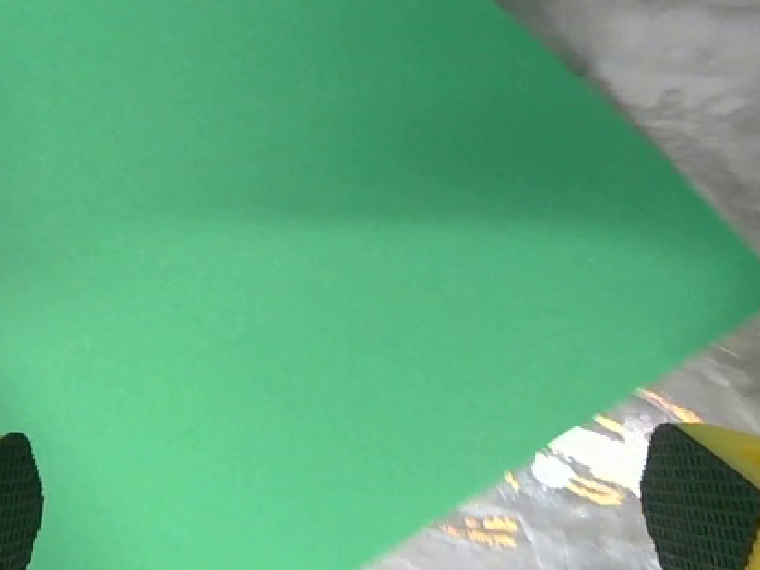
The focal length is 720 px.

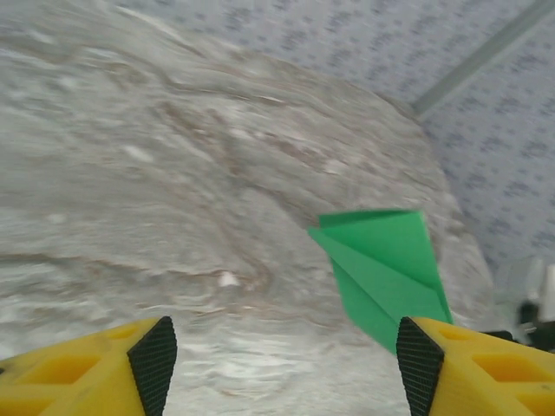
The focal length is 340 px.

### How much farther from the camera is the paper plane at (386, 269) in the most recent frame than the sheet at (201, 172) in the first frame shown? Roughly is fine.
12 centimeters

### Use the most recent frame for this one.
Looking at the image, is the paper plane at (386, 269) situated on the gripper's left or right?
right

